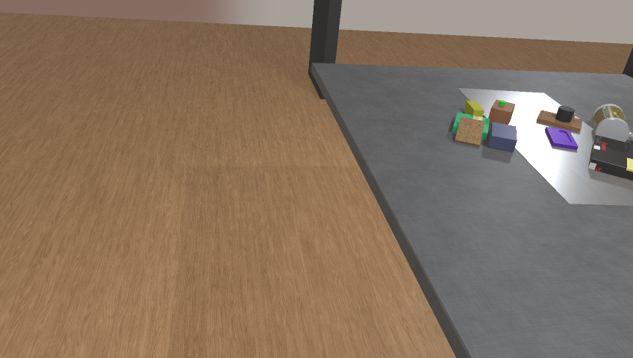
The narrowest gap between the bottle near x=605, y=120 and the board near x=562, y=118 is 2.2 cm.
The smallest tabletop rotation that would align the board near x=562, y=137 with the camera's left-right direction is 77°.
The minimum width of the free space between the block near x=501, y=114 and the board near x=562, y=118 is 6.3 cm.
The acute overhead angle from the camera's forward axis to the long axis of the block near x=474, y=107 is 6°.
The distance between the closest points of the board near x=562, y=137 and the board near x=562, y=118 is 2.8 cm.
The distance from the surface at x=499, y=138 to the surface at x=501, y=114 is 13.4 cm.
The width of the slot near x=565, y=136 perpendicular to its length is 1.7 cm.
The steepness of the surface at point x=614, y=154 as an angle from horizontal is 0°.
